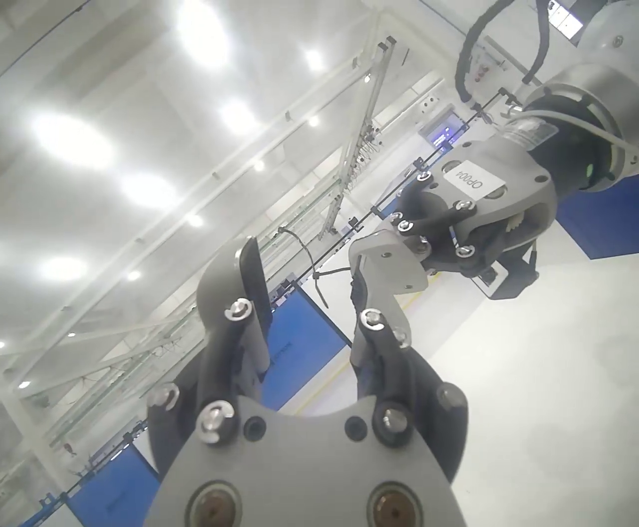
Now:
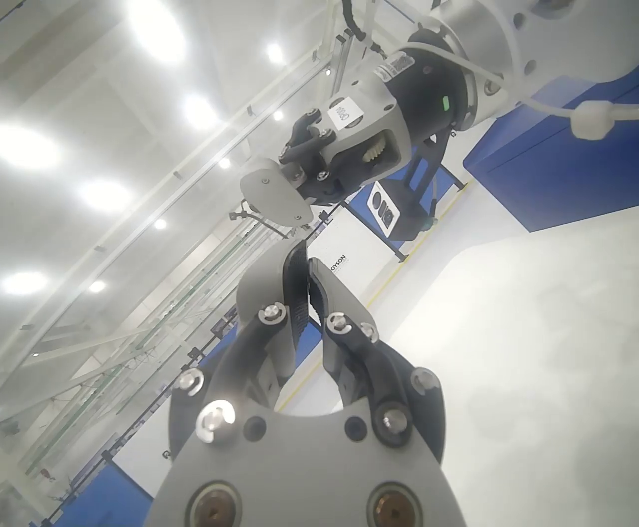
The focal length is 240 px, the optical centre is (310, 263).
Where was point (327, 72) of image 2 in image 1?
[366, 79]
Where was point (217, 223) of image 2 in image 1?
[248, 223]
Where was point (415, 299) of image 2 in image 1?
[446, 315]
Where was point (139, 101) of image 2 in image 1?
[184, 104]
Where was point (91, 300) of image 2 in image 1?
[128, 287]
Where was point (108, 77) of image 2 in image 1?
[157, 80]
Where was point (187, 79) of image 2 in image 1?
[230, 84]
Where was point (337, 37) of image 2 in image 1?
[379, 44]
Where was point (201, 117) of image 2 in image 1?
[241, 120]
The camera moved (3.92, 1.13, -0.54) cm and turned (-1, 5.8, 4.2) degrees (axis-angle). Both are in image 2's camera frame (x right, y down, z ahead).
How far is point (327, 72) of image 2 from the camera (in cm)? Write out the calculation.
In image 1: (366, 79)
Lens distortion: too large to triangulate
Estimated depth ≈ 455.3 cm
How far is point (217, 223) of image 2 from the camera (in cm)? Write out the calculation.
In image 1: (248, 223)
Lens distortion: small
Without the rotation = (248, 223) rotated by (1, -5.8, -4.2) degrees = (218, 223)
Shift in x = 218 - 217 = 1 px, too small to triangulate
Estimated depth ≈ 558.4 cm
